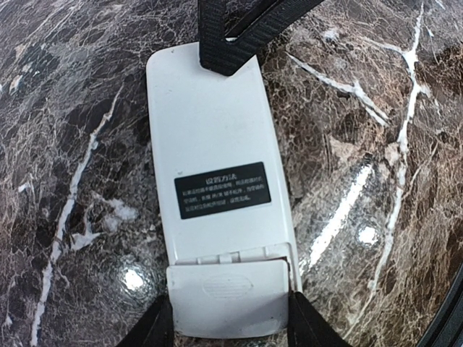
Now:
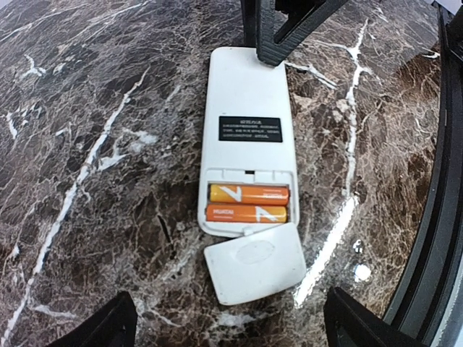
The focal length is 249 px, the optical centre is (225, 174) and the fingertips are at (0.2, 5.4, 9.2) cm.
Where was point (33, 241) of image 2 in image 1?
[23, 315]
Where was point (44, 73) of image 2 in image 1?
[1, 91]
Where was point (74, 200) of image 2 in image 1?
[52, 282]
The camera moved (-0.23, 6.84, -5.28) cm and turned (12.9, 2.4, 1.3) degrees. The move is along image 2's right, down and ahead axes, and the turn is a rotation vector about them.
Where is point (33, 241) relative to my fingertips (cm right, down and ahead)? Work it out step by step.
Same point in image 1: (23, 315)
Lens distortion: too large to triangulate
Depth by eye ≈ 12.7 cm
Right of the camera ≈ -12.8 cm
Down from the camera ≈ 4.4 cm
From the fingertips = (right, down, depth) − fingertips = (-12.8, 4.4, 12.7) − (0.2, 5.4, 9.2) = (-13.0, -1.0, 3.5) cm
Between the fingers? no
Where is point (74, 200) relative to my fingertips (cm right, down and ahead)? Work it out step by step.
Same point in image 1: (52, 282)
Lens distortion: too large to triangulate
Depth by eye ≈ 14.0 cm
Right of the camera ≈ -9.8 cm
Down from the camera ≈ 1.7 cm
From the fingertips = (right, down, depth) − fingertips = (-9.8, 1.7, 14.0) − (0.2, 5.4, 9.2) = (-10.0, -3.7, 4.8) cm
Between the fingers? no
